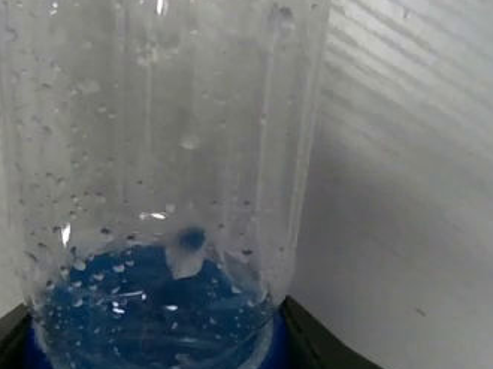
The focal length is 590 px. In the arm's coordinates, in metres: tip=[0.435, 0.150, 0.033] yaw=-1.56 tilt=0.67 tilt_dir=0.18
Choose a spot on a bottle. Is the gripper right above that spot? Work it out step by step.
Bottle: pixel (157, 2)
Spot straight below the gripper: (165, 307)
Offset right in the image ≈ -0.002 m
Offset up in the image ≈ 0.074 m
Image right, in the arm's axes = (cos(yaw), sin(yaw)) = (cos(-1.56), sin(-1.56)) = (0.011, -1.000)
Image up, in the arm's axes = (-sin(yaw), cos(yaw)) = (1.000, 0.011)
Move = offset right * image right + offset up * image up = -0.002 * (0.011, -1.000) + 0.074 * (1.000, 0.011) = (0.074, 0.003) m
New position = tip + move = (0.435, 0.150) + (0.074, 0.003) = (0.509, 0.153) m
Length of the move = sqrt(0.074^2 + 0.003^2) = 0.074 m
Lined up (within 0.02 m)? 0.074 >= 0.02, so no
